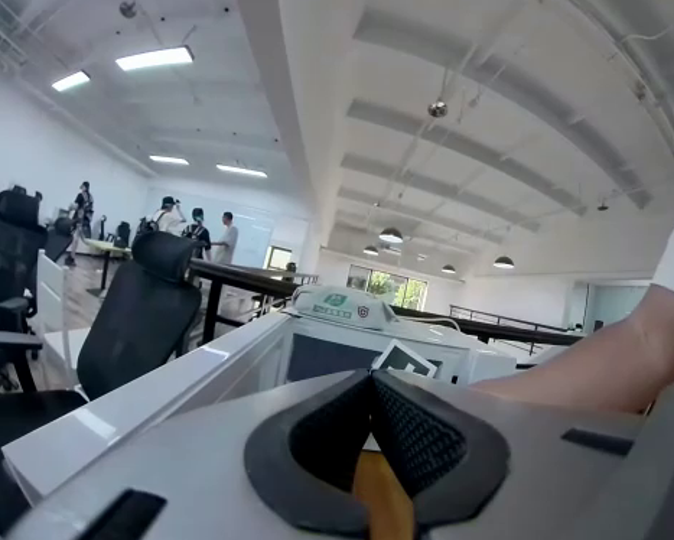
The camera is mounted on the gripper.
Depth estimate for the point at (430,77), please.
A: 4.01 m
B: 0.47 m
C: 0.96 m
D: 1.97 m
D
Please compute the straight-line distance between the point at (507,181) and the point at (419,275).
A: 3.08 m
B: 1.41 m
A
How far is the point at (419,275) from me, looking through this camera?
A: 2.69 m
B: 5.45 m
B
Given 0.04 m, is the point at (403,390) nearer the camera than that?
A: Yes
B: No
B
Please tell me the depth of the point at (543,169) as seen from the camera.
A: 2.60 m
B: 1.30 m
A
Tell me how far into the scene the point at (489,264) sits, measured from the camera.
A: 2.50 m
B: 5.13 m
B
